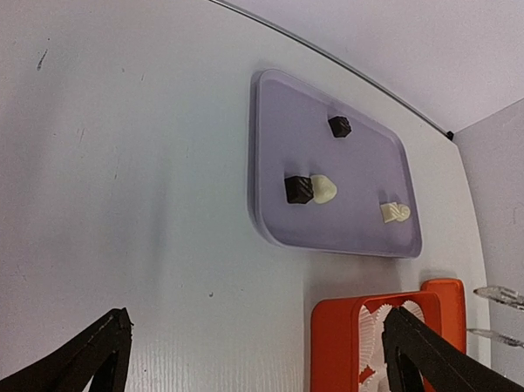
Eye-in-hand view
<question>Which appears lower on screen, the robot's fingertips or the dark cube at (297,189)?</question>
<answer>the robot's fingertips</answer>
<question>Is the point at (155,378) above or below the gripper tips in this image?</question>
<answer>below</answer>
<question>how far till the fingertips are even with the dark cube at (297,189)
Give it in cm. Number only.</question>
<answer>20.6</answer>
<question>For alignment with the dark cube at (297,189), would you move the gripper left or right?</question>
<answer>right</answer>
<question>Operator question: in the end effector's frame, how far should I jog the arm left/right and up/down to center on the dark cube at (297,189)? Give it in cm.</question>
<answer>right: 4.1 and down: 5.2</answer>
